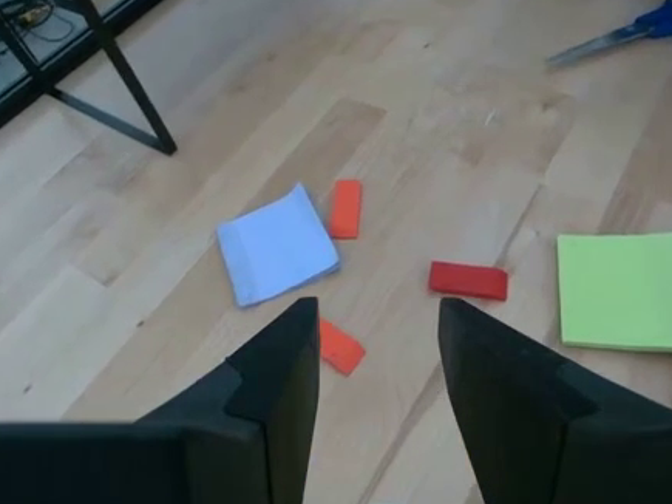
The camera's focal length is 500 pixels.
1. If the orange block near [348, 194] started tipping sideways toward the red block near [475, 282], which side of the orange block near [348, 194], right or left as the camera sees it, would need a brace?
right
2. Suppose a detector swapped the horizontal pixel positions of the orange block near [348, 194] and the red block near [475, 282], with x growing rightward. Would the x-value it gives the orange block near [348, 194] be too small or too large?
too large
